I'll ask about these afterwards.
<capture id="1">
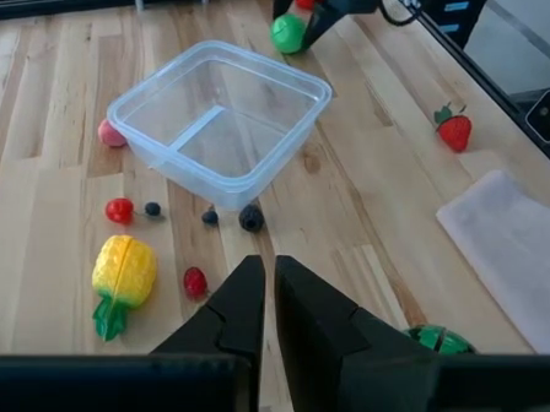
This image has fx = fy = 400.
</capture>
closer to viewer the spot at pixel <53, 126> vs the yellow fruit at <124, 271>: yellow fruit at <124, 271>
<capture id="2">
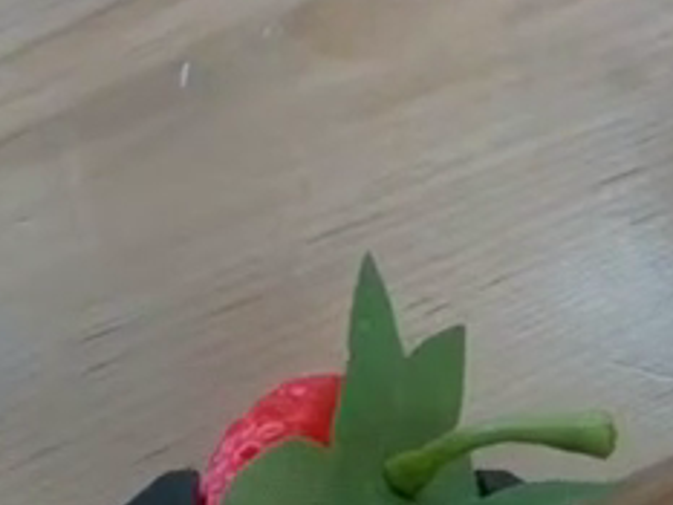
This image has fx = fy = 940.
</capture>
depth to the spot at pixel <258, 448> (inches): 3.7
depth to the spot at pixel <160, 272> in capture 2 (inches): 4.5
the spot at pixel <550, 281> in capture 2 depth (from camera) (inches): 4.7
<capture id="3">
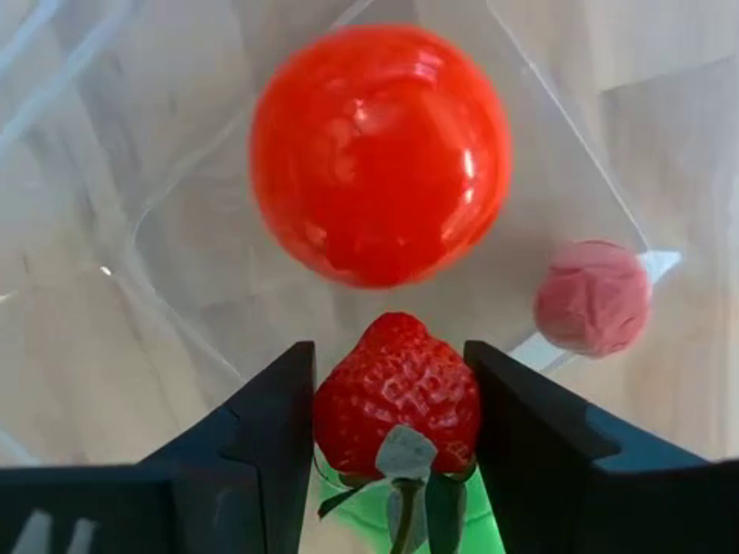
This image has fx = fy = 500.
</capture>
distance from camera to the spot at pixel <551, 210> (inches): 5.5
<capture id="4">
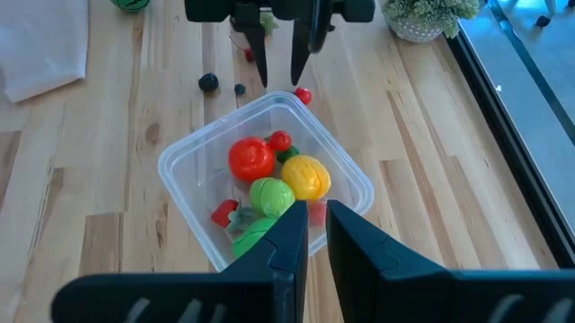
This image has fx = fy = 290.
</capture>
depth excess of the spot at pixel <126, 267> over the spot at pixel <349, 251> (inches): 9.0
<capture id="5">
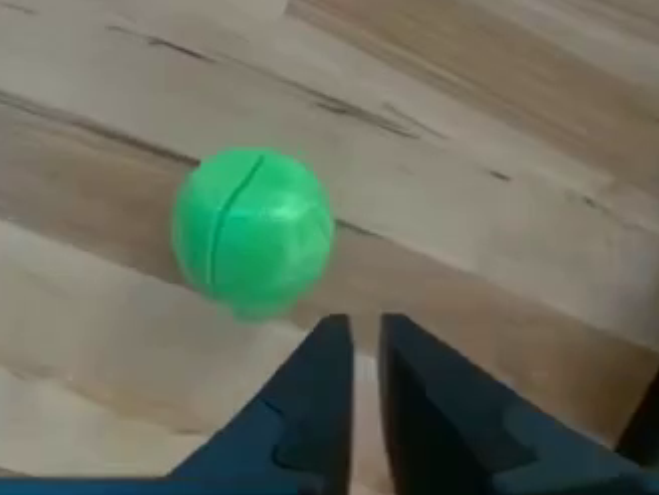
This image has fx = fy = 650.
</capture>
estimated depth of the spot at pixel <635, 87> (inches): 9.6
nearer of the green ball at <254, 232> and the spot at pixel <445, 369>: spot at pixel <445, 369>
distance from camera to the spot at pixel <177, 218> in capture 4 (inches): 13.0
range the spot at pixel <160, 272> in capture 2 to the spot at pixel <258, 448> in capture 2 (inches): 1.2
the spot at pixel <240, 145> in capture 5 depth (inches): 8.6
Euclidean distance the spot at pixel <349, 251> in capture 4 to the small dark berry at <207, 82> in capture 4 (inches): 14.7
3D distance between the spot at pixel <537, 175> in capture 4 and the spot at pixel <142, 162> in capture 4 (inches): 19.9
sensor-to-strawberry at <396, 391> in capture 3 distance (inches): 3.4
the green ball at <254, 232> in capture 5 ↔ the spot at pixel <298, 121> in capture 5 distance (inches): 2.3
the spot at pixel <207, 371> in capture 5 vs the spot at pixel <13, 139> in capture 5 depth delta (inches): 1.3
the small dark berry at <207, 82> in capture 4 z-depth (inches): 15.8
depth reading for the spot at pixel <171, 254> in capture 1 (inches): 13.9
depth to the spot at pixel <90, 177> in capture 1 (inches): 15.9
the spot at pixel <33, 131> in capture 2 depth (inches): 4.5
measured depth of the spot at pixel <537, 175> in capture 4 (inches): 14.9
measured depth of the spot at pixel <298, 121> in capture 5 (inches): 8.7
